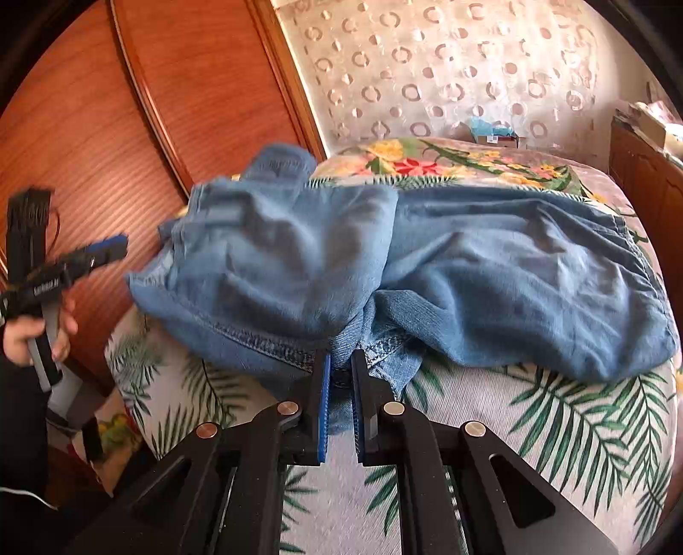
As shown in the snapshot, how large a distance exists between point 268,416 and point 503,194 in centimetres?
31.6

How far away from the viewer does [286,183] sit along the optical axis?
0.387m

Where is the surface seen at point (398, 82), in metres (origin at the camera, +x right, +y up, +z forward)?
(0.429, 1.511, 1.416)

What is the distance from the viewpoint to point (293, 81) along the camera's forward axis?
99.9 cm

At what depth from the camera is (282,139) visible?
42.03 inches

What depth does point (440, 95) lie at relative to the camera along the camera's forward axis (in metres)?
1.368

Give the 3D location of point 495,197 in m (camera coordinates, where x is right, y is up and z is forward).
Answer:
(0.182, 0.110, 0.255)

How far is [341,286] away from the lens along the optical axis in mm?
154

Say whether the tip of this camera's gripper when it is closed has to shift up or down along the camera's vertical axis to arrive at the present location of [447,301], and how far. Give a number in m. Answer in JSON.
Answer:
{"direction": "up", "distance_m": 0.031}

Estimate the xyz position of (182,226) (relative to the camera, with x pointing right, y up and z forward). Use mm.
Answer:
(-199, 84, 285)

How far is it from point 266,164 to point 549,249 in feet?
1.480

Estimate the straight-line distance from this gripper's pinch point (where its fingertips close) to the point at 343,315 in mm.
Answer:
26

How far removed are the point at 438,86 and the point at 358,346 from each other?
2.003 m

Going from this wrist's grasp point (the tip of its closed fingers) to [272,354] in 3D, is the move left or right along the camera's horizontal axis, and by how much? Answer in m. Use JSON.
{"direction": "left", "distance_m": 0.041}

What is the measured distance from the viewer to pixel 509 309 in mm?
135

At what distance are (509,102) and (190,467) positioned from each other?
2.089m

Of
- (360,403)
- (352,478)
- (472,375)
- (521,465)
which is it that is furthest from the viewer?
(472,375)

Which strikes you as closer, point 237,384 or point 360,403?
point 360,403

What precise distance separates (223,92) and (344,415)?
3.708 feet

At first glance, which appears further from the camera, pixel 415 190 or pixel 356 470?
pixel 415 190

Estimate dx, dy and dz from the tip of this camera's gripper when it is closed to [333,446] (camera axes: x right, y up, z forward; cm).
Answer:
(-0.5, -5.3, 0.7)

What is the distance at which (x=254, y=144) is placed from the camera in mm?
942

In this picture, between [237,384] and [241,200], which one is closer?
[237,384]

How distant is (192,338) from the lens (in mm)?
190

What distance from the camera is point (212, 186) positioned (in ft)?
0.993

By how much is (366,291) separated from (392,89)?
203.0 cm

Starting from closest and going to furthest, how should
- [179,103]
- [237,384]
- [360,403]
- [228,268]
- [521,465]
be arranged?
[521,465]
[360,403]
[237,384]
[228,268]
[179,103]
